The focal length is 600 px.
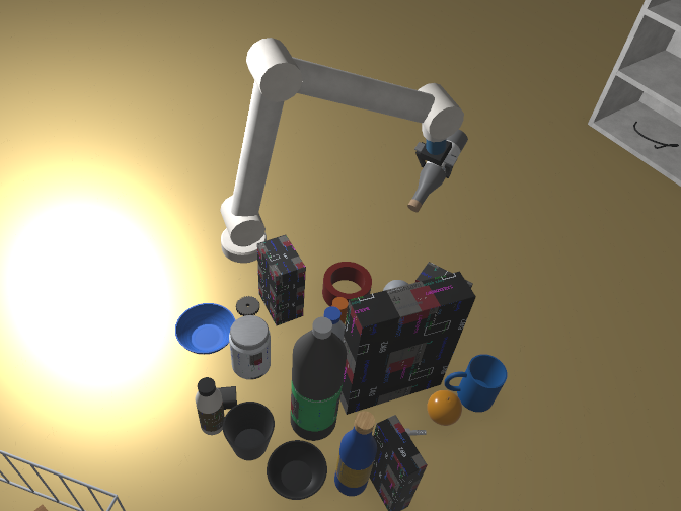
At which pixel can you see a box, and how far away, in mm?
(402, 340), 1022 mm

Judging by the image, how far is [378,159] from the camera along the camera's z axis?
1.682 meters

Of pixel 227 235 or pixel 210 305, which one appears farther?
pixel 227 235

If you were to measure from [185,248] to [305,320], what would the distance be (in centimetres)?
34.3

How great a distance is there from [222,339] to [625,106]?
1.490m

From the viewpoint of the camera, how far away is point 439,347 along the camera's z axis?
1.093 m

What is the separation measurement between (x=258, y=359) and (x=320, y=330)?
0.902 feet

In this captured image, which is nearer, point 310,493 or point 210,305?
point 310,493

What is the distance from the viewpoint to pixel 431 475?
1.097 meters

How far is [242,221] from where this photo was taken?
4.268ft

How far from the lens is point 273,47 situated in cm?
108.5

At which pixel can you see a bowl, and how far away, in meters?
(204, 329), 1.261 meters

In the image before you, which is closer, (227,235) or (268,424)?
(268,424)

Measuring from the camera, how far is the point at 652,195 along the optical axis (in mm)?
1673

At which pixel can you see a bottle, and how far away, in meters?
[210, 407], 1.037 meters

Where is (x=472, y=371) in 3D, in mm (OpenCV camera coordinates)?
(264, 232, 1207)

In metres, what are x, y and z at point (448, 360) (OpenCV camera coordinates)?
(0.205, 0.200, 1.149)

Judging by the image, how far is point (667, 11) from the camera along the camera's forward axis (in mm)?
1588

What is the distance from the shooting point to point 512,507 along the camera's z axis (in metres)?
1.069

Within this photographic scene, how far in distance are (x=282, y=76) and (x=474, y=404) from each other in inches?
28.05
